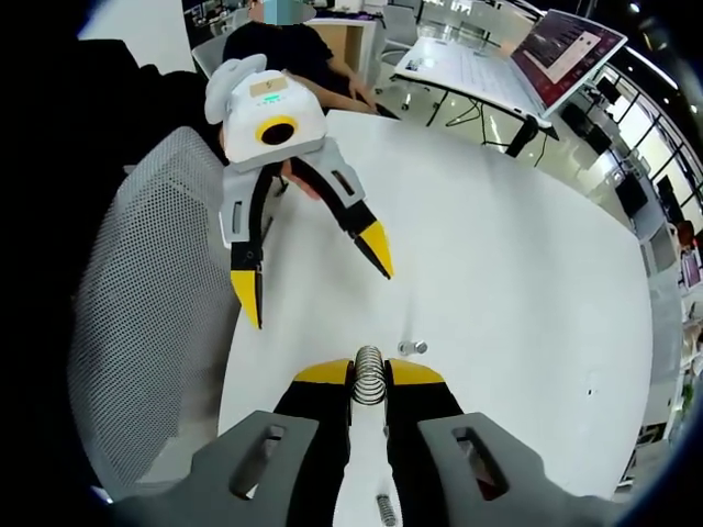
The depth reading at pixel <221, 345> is 25.2 cm.
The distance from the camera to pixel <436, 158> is 37.1 cm.
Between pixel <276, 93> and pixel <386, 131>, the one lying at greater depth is pixel <386, 131>.
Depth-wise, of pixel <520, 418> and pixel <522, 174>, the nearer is pixel <520, 418>.
